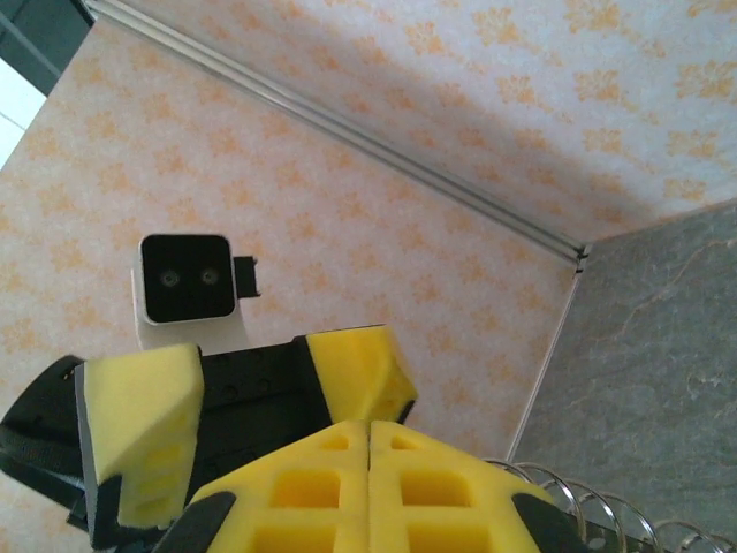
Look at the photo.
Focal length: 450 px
distance from camera to the point at x=42, y=65?

The camera is 2.311 m from the point at x=42, y=65.

Camera distance of the point at x=20, y=343?

Depth: 0.694 m.

At what distance from the camera does the point at x=640, y=189 appear?

Maybe 0.599 m.

Ranking the point at x=703, y=498 and the point at x=342, y=272 by distance from the camera, which comes out farther?

The point at x=342, y=272 is further away.

The point at x=33, y=507 or the point at x=8, y=144: which one is farther away from the camera?

The point at x=8, y=144 sits farther back.

how far is it the point at x=703, y=498 to the point at x=20, y=343

About 0.900 m apart.

